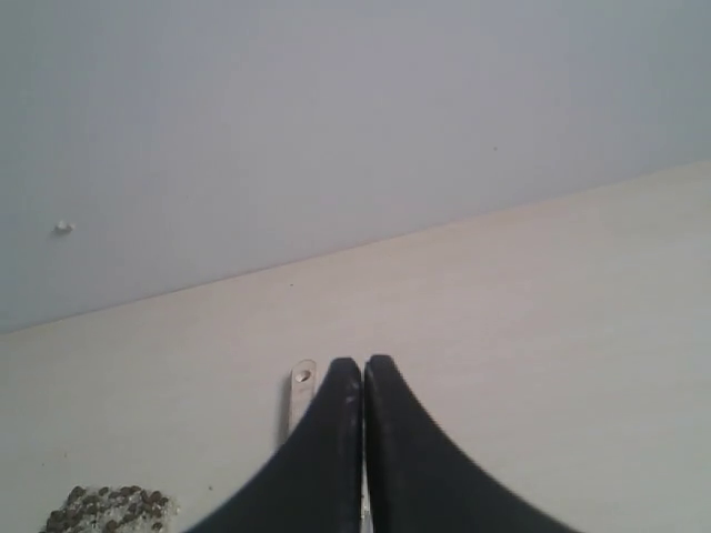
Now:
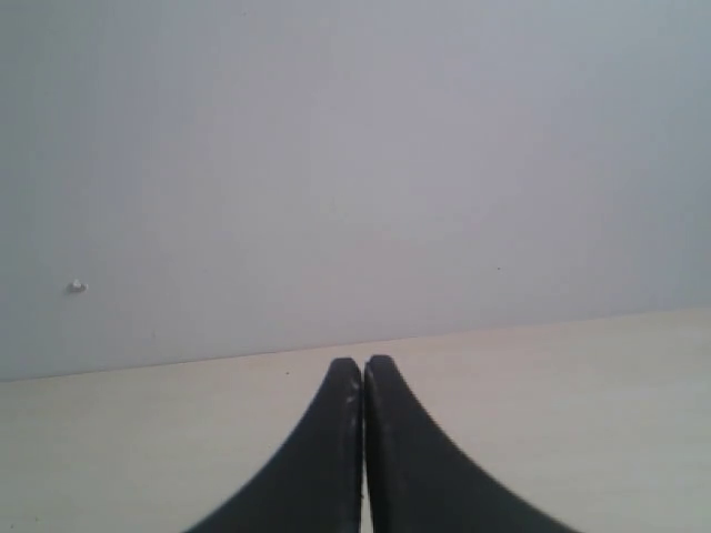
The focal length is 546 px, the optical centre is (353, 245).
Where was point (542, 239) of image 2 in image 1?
[539, 109]
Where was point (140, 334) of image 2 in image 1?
[138, 267]
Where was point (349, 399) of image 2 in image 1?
on the gripper
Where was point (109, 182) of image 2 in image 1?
[68, 113]
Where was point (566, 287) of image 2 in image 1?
[568, 157]
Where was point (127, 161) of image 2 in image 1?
[81, 87]
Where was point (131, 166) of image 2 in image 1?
[87, 91]
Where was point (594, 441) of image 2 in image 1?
[607, 310]
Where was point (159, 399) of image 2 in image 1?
[167, 327]
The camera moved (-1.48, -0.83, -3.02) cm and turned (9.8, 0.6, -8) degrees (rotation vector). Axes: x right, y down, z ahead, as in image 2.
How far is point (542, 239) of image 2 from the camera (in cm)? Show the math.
Same point in image 1: (539, 109)
Lens distortion: small
Corrected for the turn = (539, 109) rotated by (-9.8, -0.6, 8) degrees = (539, 231)
Disparity in y = 231 − 239 = -8 px, too small to triangulate
Depth ≈ 64.9 cm
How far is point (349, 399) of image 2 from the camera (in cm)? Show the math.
Same point in image 1: it moves with the camera, so can't triangulate
Depth ≈ 9.6 cm
